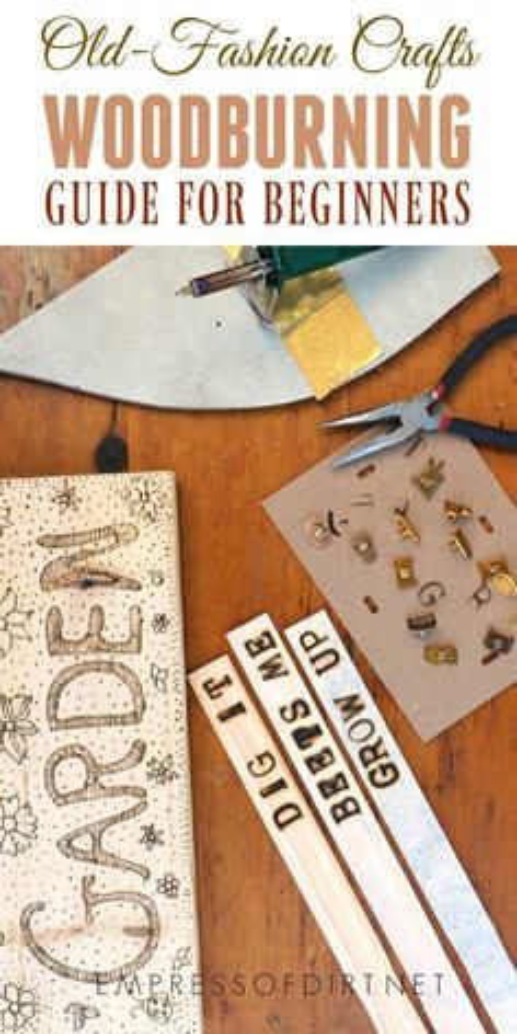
Estimate the distance from the camera to the green handle tool. I need it in centimeters.
91.4 cm.

